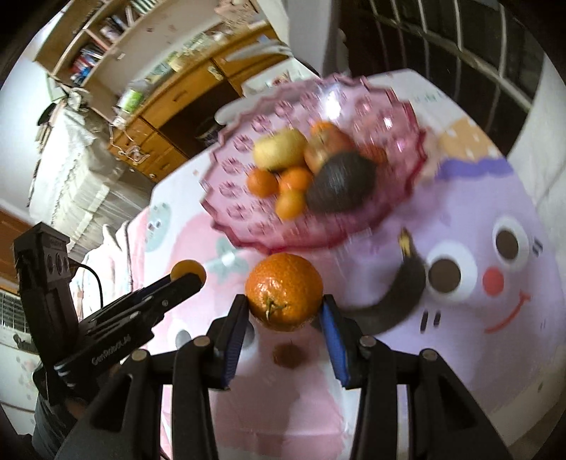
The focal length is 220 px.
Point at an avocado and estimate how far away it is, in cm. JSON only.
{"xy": [345, 181], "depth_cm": 17.8}
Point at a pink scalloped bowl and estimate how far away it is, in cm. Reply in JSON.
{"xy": [368, 112], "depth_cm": 23.4}
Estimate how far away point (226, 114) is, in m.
0.392
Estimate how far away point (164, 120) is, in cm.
91.2
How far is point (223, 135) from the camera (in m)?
0.288
